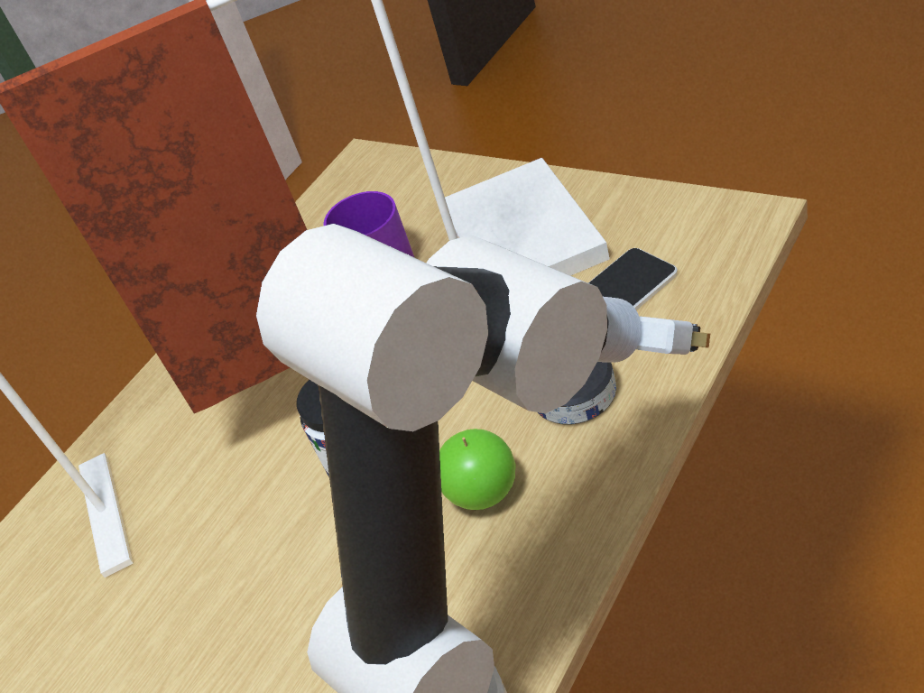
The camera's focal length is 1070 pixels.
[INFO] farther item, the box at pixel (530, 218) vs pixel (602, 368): the box at pixel (530, 218)
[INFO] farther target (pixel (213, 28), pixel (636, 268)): pixel (636, 268)
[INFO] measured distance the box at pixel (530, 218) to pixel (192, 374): 0.43 m
